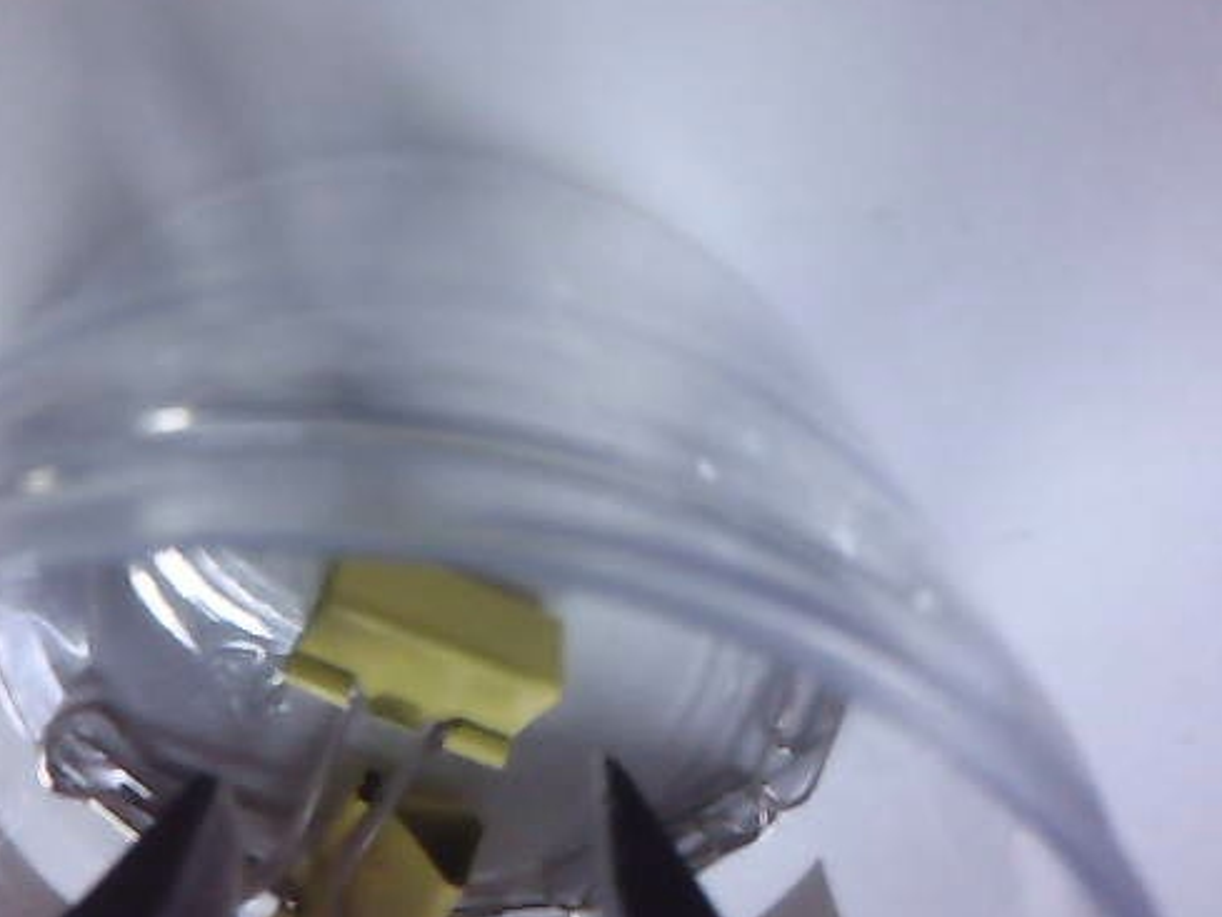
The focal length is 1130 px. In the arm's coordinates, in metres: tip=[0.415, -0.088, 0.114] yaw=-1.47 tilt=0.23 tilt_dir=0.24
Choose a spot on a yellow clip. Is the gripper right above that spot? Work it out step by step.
Yellow clip: at (433, 658)
Going straight down, the gripper lands at: (437, 680)
Offset right in the picture ≈ 0.000 m
Offset up in the picture ≈ 0.003 m
Picture right, in the arm's axes = (cos(yaw), sin(yaw)) = (cos(-1.47), sin(-1.47)) = (0.101, -0.995)
Picture up, in the arm's axes = (-sin(yaw), cos(yaw)) = (0.995, 0.101)
Move = offset right * picture right + offset up * picture up = 0.000 * (0.101, -0.995) + 0.003 * (0.995, 0.101) = (0.003, 0.000) m
Target = tip + move = (0.415, -0.088) + (0.003, 0.000) = (0.418, -0.088) m
Length of the move = sqrt(0.003^2 + 0.000^2) = 0.003 m
Lined up (within 0.02 m)? 0.003 < 0.02, so yes
